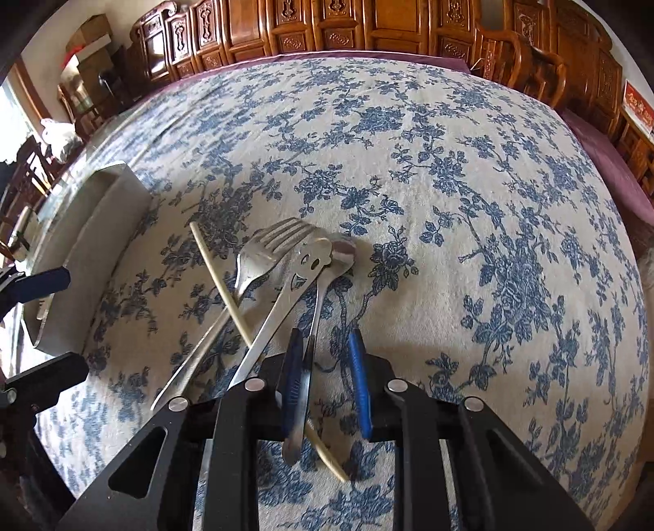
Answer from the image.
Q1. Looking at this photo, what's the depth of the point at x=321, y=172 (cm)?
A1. 19.4 cm

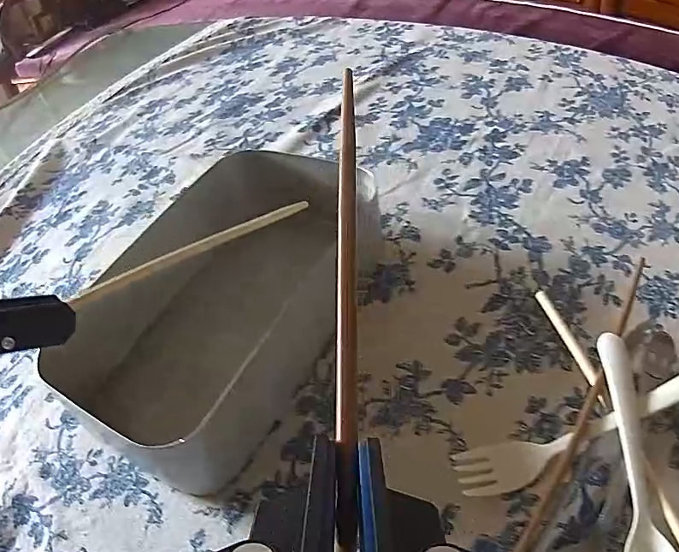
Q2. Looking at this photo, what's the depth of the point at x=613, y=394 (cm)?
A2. 21.7 cm

